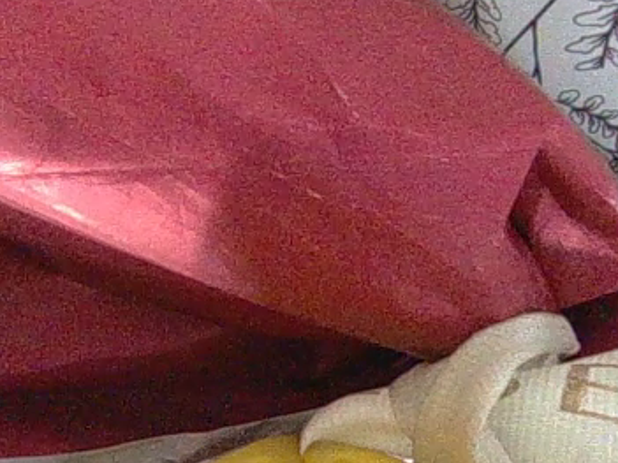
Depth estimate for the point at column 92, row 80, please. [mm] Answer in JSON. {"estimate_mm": 62}
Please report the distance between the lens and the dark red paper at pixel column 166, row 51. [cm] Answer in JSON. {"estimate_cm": 6.4}
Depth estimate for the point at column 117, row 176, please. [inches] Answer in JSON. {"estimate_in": 2.5}
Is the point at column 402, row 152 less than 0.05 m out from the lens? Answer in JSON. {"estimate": false}
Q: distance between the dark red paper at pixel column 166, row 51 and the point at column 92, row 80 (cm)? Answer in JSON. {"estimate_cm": 0.7}
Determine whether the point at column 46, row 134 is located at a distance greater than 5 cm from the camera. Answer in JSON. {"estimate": true}
